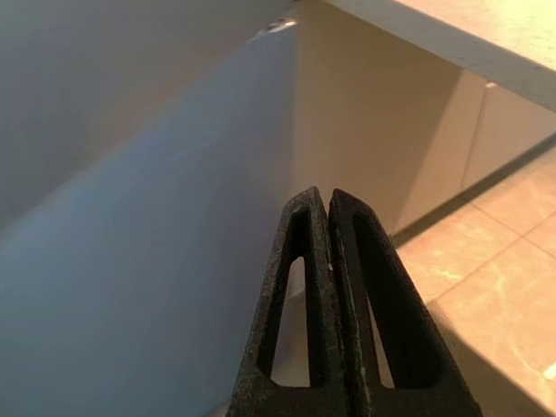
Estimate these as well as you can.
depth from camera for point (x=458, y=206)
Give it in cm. 163.5cm
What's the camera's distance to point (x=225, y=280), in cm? 96.1cm
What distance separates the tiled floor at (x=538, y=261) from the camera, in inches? 58.3in
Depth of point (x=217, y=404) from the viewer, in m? 1.150m
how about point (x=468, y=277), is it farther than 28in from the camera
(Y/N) Y
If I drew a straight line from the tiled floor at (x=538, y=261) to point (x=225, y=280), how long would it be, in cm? 90.4cm
